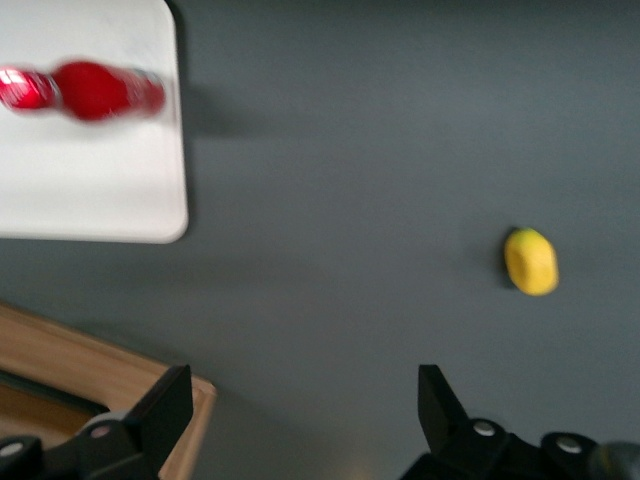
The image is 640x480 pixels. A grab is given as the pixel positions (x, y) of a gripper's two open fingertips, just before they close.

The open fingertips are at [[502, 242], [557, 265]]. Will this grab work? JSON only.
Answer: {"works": true}

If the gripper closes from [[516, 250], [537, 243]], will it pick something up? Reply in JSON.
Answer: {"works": false, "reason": "too_narrow"}

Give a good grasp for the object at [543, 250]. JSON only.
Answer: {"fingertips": [[512, 290], [546, 229]]}

